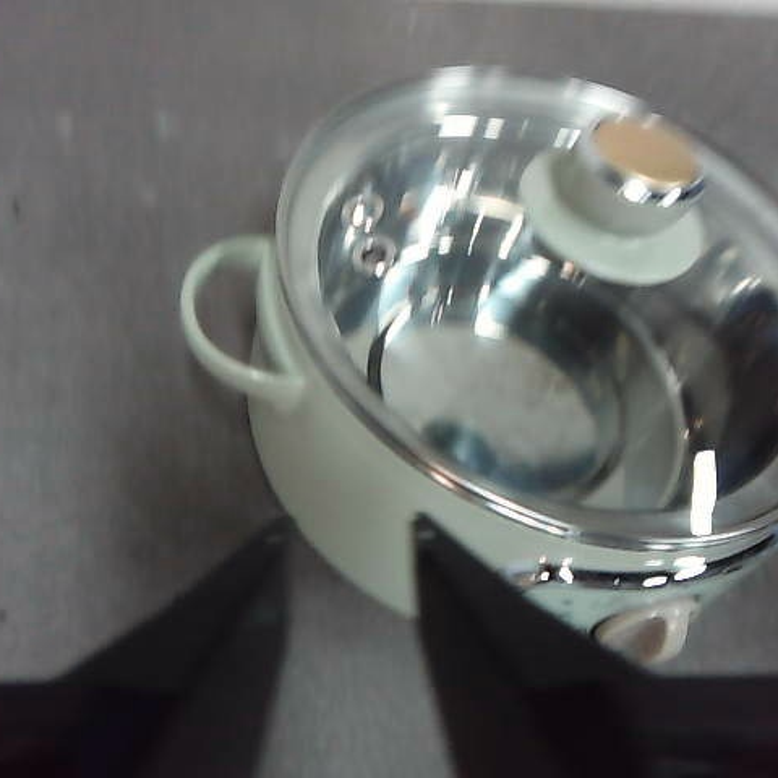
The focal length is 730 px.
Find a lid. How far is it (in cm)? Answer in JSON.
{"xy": [561, 307], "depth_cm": 39.6}
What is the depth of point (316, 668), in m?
0.329
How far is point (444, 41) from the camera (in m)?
0.595
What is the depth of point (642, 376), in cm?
38.3
